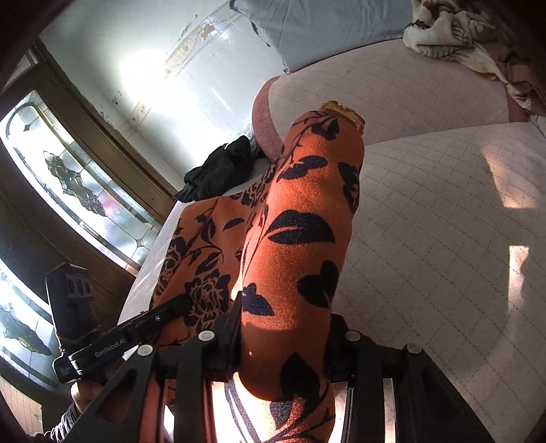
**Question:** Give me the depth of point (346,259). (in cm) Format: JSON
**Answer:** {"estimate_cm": 26.4}

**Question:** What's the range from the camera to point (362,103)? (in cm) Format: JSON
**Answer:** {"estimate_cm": 38.1}

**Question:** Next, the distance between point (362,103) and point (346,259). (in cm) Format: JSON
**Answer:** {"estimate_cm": 37.5}

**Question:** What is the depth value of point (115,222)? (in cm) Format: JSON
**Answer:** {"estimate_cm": 87.6}

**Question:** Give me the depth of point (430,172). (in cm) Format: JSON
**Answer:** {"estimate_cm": 26.3}

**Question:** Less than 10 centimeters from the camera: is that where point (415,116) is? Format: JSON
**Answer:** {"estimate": false}

